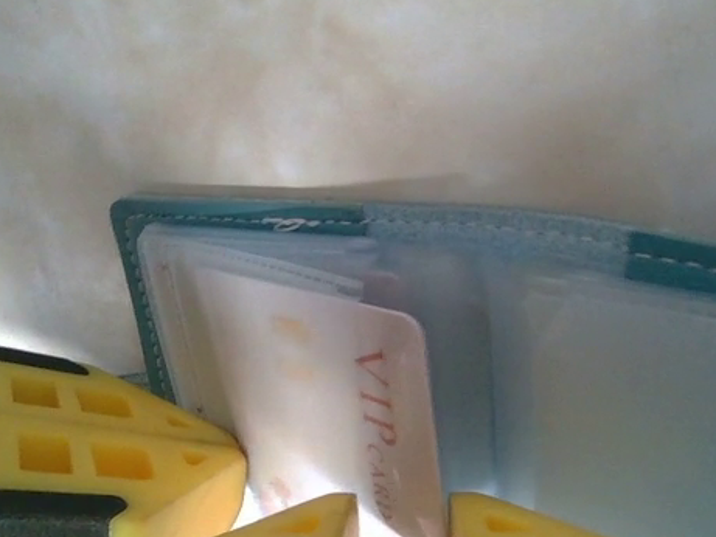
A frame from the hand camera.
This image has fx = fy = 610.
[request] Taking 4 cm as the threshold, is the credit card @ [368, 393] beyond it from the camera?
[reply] yes
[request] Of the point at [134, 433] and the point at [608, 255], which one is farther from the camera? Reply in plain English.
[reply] The point at [134, 433] is further.
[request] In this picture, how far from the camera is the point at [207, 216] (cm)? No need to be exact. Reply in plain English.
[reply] Roughly 12 cm.
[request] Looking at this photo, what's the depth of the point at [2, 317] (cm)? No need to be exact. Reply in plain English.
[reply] That's 17 cm.
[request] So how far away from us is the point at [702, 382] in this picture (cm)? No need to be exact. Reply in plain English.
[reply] It's about 8 cm away.
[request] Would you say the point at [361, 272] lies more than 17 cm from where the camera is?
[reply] no
